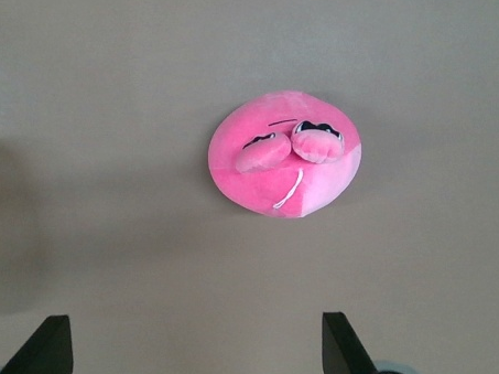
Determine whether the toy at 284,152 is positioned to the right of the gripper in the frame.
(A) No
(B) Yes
(B)
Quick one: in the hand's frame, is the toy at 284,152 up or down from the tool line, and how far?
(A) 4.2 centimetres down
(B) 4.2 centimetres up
(B)
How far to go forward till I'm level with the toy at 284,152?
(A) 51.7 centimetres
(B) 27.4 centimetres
(B)
